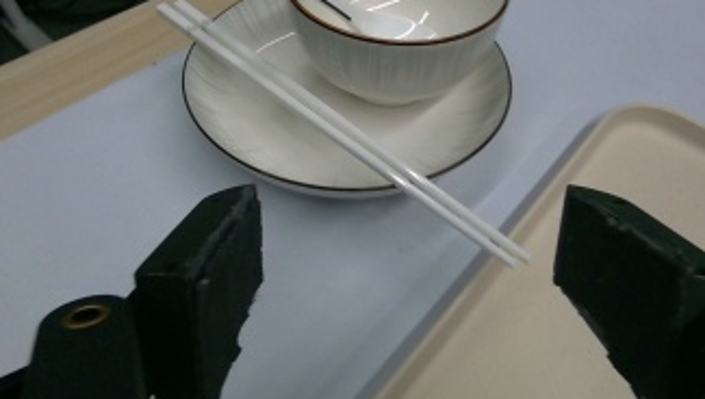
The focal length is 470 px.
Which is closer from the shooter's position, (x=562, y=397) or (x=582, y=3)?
(x=562, y=397)

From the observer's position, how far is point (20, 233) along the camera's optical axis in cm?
23.4

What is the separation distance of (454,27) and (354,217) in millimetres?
127

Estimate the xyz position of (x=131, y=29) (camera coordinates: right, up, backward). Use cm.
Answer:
(-15.6, 12.1, -33.1)

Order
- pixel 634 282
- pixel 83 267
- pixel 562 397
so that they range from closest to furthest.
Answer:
pixel 634 282
pixel 562 397
pixel 83 267

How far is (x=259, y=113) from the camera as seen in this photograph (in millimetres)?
276

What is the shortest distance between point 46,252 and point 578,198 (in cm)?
23.7

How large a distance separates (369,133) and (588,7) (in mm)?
230

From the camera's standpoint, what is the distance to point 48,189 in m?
0.249

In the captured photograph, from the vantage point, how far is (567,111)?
0.290 metres

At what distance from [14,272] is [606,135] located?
0.319 metres

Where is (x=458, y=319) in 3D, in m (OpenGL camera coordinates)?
(0.046, -0.052, -0.204)

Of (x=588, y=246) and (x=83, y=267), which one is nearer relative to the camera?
(x=588, y=246)

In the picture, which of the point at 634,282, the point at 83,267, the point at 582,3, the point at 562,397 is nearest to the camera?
the point at 634,282

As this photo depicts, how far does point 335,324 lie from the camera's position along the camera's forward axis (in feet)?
0.684

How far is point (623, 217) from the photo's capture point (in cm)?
7.8

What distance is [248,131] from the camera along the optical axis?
0.265 meters

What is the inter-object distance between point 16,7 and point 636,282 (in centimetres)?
162.8

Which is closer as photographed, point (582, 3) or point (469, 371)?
point (469, 371)

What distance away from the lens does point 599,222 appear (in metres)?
0.081

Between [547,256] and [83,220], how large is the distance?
0.757 feet

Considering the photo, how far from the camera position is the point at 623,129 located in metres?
0.276

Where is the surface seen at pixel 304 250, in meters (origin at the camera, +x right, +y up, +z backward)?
(-0.023, -0.025, -0.230)
